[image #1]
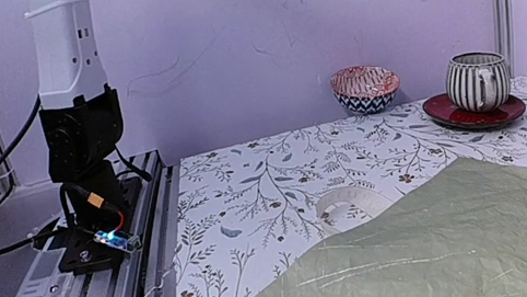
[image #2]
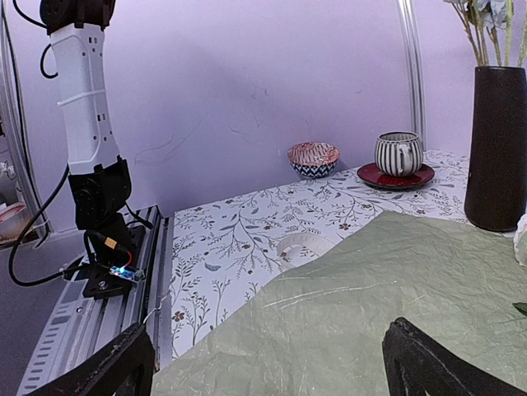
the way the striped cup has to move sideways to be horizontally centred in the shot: left.
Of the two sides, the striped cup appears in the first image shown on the right.
